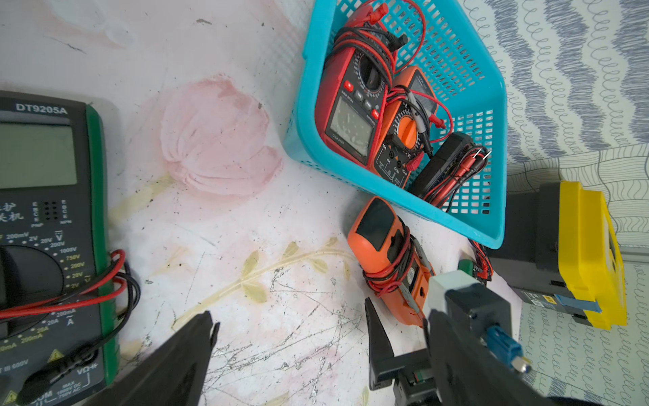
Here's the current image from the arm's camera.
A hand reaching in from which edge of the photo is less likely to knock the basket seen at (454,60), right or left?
left
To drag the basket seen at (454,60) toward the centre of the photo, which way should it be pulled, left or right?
left
